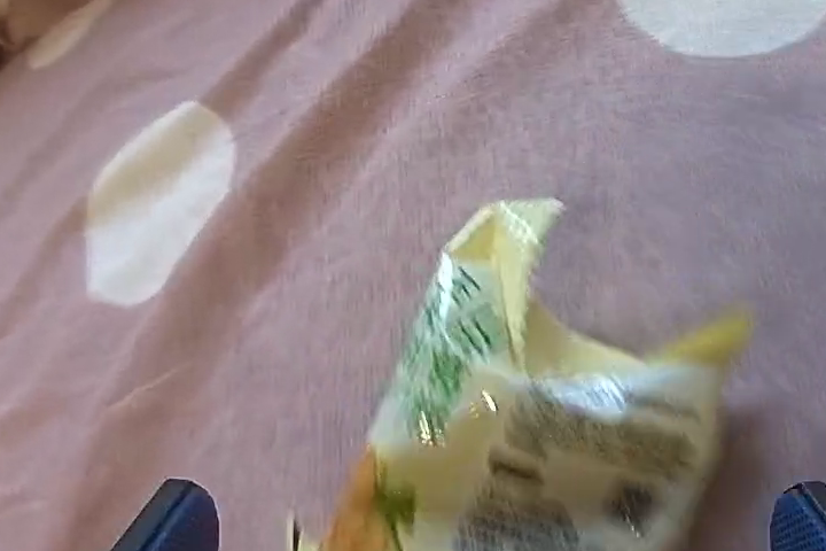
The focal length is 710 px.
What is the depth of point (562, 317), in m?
0.15
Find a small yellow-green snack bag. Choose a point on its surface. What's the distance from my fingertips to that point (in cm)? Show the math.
Where the fingertips would meet: at (499, 482), depth ≈ 12.9 cm
Small yellow-green snack bag: at (528, 483), depth ≈ 11.0 cm
Ahead = object depth - fingertip depth = 11.0 - 12.9 = -1.9 cm
Right of the fingertips ≈ 0.4 cm
Down from the fingertips ≈ -0.5 cm
Total distance = √(ahead² + right² + down²) = √((-1.9)² + 0.4² + (-0.5)²) = 2.0 cm
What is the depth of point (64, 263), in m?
0.22
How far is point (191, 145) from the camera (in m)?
0.21
